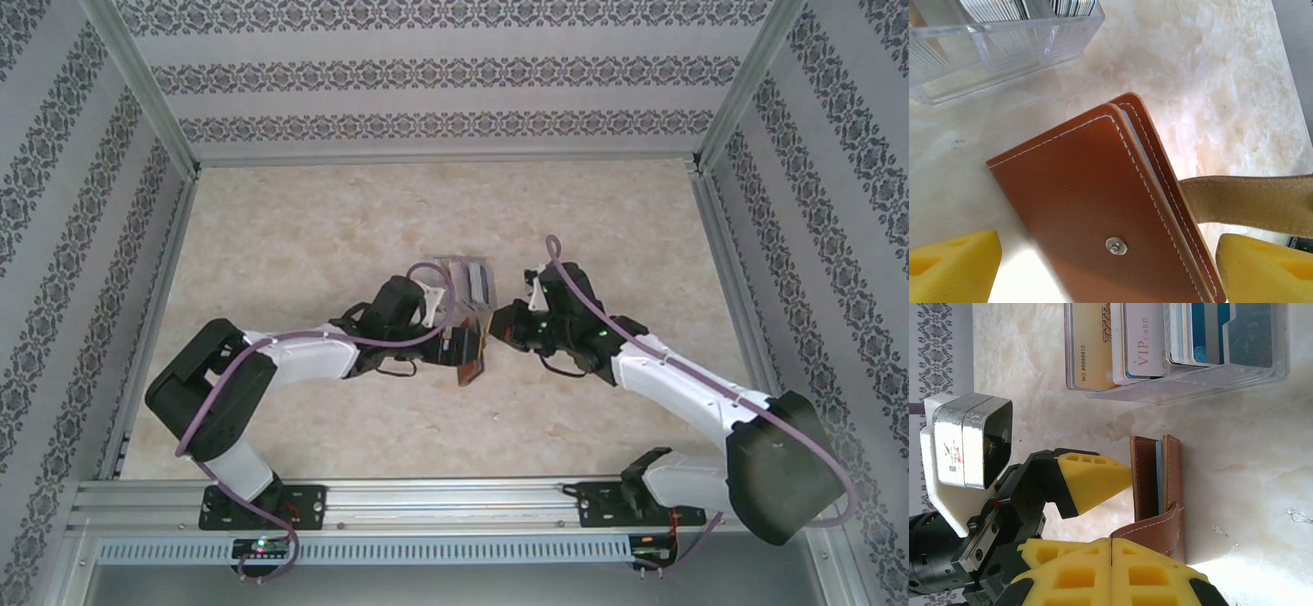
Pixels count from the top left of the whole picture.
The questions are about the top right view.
(1) Approach-axis distance from fingertips to the wallet at <1079, 196>, please.
Solution: approximately 0.7 centimeters
(2) What horizontal-and-vertical displacement aligns the gripper with the card holder at <1093, 202>?
Solution: left 0.6 centimeters, up 1.6 centimeters
(3) My fingers vs the wallet at <1079, 196>: how far apart, left to right?
Solution: left 1.1 centimeters
